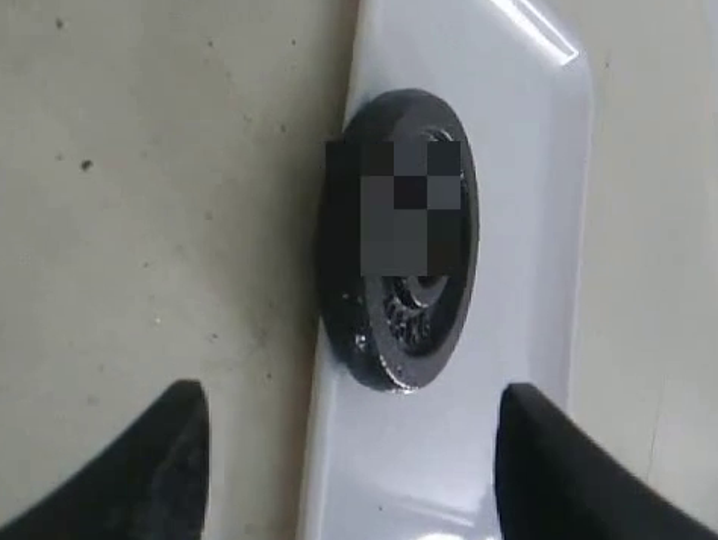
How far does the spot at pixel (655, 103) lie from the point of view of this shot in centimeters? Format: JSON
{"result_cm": 52.0}

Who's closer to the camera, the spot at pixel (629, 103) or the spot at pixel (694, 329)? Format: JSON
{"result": "spot at pixel (629, 103)"}

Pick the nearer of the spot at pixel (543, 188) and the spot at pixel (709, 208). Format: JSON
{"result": "spot at pixel (543, 188)"}

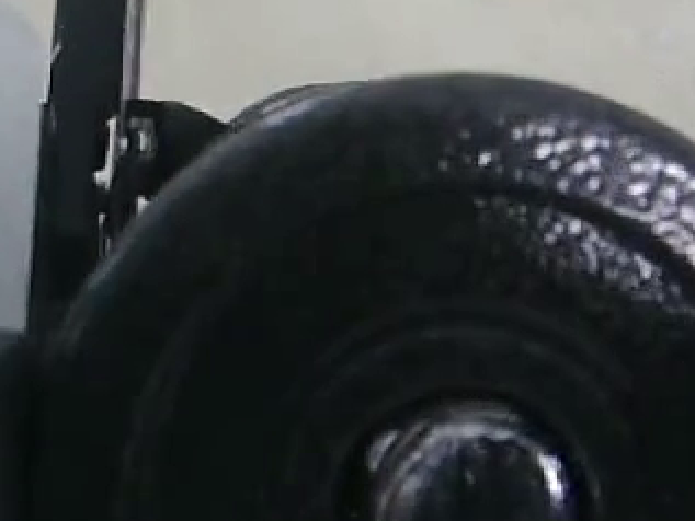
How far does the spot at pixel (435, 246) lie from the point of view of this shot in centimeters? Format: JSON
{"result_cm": 10.8}

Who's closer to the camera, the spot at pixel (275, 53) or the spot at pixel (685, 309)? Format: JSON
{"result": "spot at pixel (685, 309)"}

